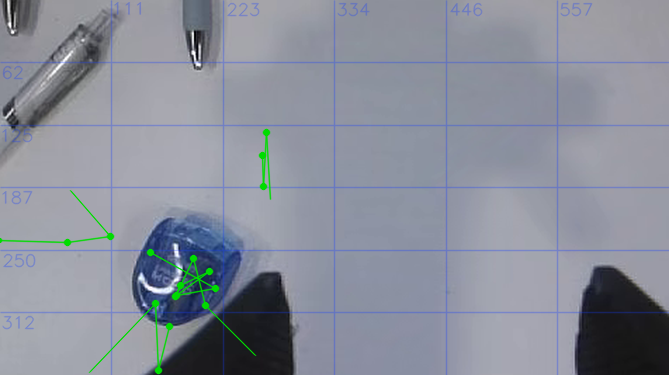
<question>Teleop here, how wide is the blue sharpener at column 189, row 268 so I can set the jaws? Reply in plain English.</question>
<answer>I'd say 3.9cm.</answer>
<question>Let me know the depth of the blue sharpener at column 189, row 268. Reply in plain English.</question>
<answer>Roughly 28.3cm from the viewpoint.</answer>
